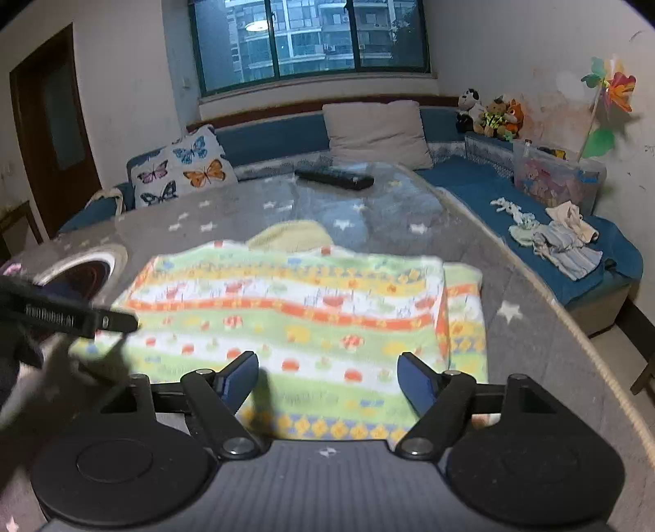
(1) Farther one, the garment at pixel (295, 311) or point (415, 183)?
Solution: point (415, 183)
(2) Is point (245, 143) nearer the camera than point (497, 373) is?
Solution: no
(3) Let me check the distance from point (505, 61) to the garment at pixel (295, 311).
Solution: ~2006 millimeters
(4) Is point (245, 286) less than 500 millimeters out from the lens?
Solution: yes
